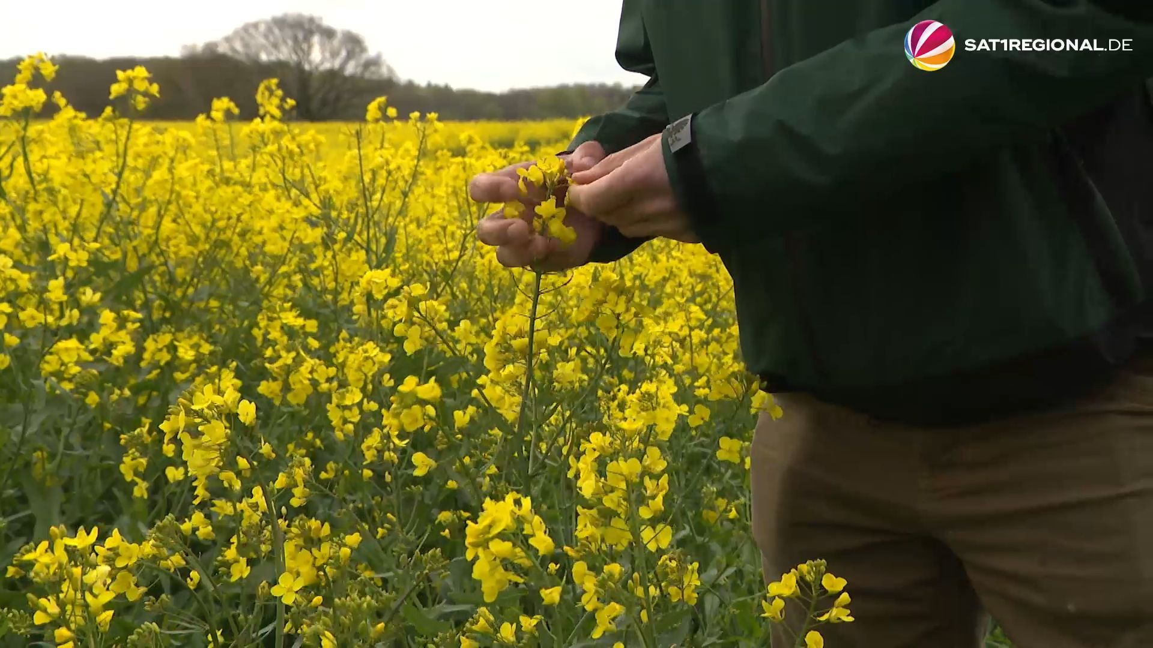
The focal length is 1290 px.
[request] Estimate the true distance between the jacket cuff near x=691, y=182 and the green stem near x=528, y=378. A rough figure will do. Answer in a sentence.
[reply] A string stretched from the jacket cuff near x=691, y=182 to the green stem near x=528, y=378 would measure 30 cm.
[request] Estimate the true distance between the spot at x=968, y=288 and the spot at x=1042, y=413. A rough figure will do. Answer in a sentence.
[reply] A string stretched from the spot at x=968, y=288 to the spot at x=1042, y=413 would measure 15 cm.
[request] Estimate the true distance between the spot at x=1042, y=470 and the spot at x=964, y=41. A rough figure will do. Answer in a sentence.
[reply] A string stretched from the spot at x=1042, y=470 to the spot at x=964, y=41 would measure 42 cm.
[request] Is the gap between the camera and the jacket cuff near x=691, y=182 smaller than 80 cm?
[reply] No.
[request] Figure out whether the green stem near x=528, y=378 or the spot at x=964, y=41 is nearer the camera. Answer in a sentence.
[reply] Looking at the spot at x=964, y=41 and the green stem near x=528, y=378, the camera sits closer to the spot at x=964, y=41.
[request] Where along the depth axis is the spot at x=1042, y=413, counting from the camera? A rough figure will do. Answer in a sentence.
[reply] The distance between the lens and the spot at x=1042, y=413 is 117 cm.
